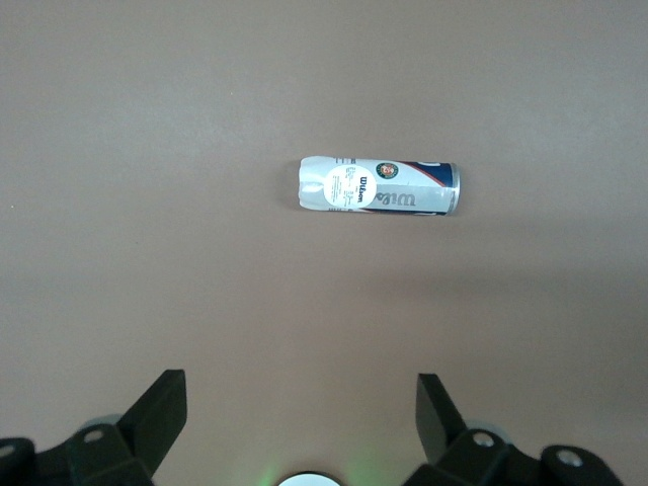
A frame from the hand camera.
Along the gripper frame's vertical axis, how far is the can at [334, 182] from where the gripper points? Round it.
Shift 12cm up.
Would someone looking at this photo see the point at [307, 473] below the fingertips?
Yes.
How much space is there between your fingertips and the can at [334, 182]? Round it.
I estimate 39cm.
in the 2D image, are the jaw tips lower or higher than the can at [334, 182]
The jaw tips are lower in the 2D image.
